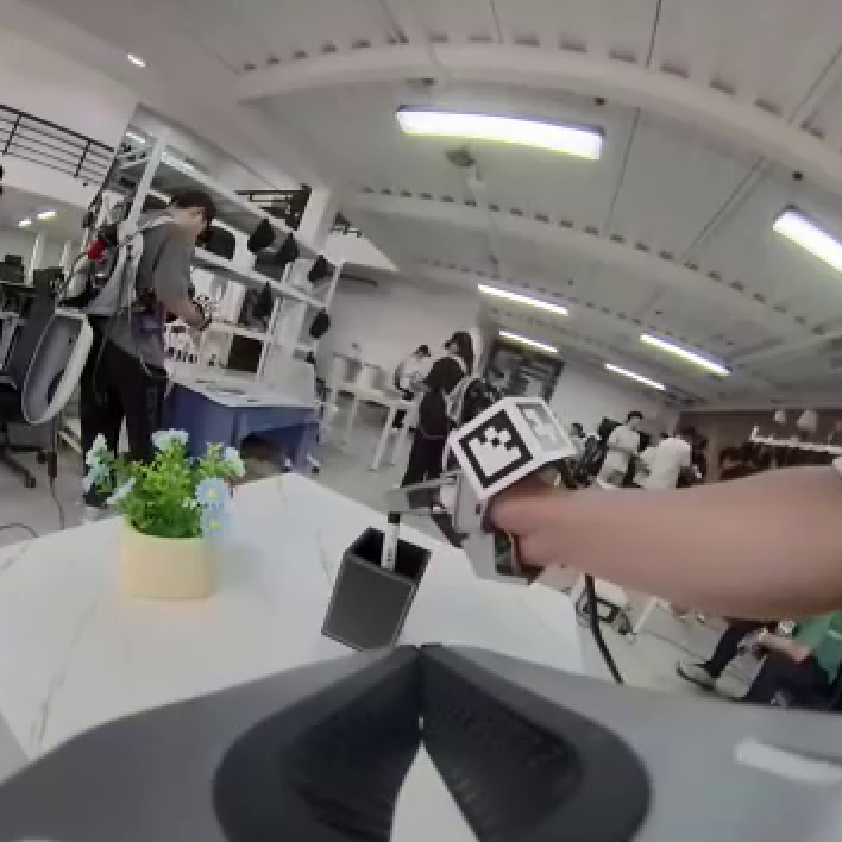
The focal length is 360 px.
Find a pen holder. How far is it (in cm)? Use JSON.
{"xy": [374, 593], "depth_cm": 36.9}
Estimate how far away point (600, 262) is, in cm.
301.5
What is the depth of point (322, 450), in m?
3.80
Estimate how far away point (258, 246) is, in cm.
215.2
